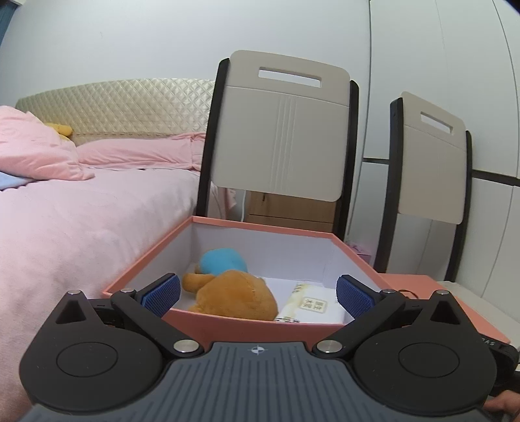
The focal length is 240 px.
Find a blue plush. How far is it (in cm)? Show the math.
Position in the image: (215, 261)
Edge pixels: (198, 264), (243, 259)
Size in pixels = √((243 - 198)² + (264 - 259)²) = 45 px
Actual size ≈ 7.9 cm
Distance = focal length × actual size / size in pixels = 240 × 7.9 / 45 = 42.1 cm
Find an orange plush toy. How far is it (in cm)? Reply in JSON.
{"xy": [233, 293], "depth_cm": 30.5}
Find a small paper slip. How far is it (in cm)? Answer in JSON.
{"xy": [311, 304], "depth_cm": 31.5}
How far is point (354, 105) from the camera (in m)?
0.508
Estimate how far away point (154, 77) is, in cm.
120.7
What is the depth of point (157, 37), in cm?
114.7
